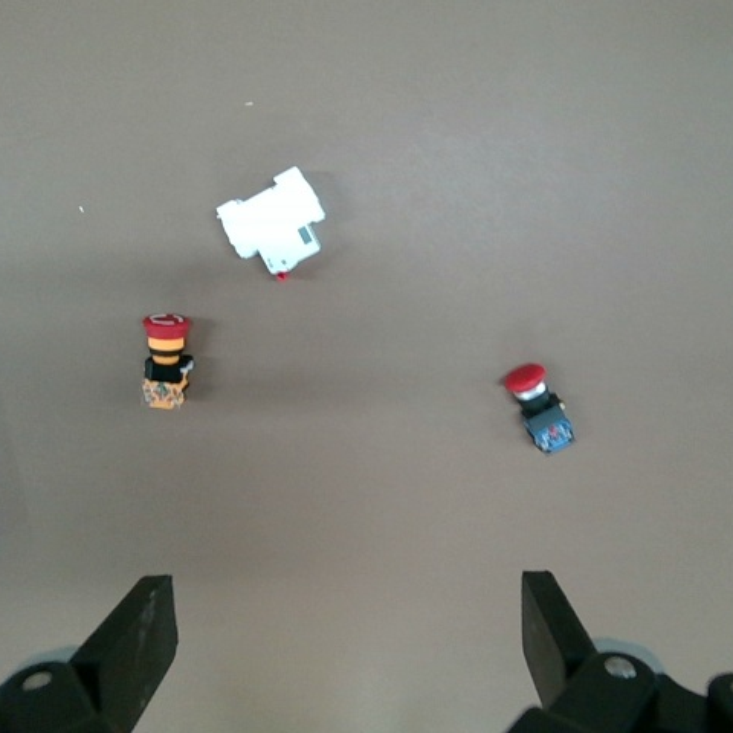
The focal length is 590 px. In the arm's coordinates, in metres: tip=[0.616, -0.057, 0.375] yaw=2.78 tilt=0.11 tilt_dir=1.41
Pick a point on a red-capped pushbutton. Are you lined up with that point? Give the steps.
Red-capped pushbutton: at (164, 324)
Spot straight below the gripper: (360, 341)
Offset right in the picture ≈ -0.164 m
Offset up in the picture ≈ 0.024 m
Picture right, in the arm's axes = (cos(yaw), sin(yaw)) = (cos(2.78), sin(2.78)) = (-0.935, 0.354)
Picture up, in the arm's axes = (-sin(yaw), cos(yaw)) = (-0.354, -0.935)
Move = offset right × picture right + offset up × picture up = -0.164 × (-0.935, 0.354) + 0.024 × (-0.354, -0.935) = (0.145, -0.080) m
Target = tip + move = (0.616, -0.057) + (0.145, -0.080) = (0.761, -0.137) m
Distance to move = √(0.145² + (-0.080)²) = 0.166 m
Lined up (within 0.02 m)? 0.166 ≥ 0.02, so no
